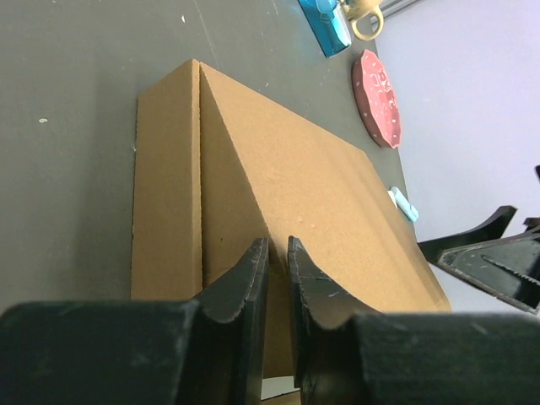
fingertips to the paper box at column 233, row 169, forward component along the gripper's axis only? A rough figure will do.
4 cm
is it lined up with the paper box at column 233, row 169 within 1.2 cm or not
no
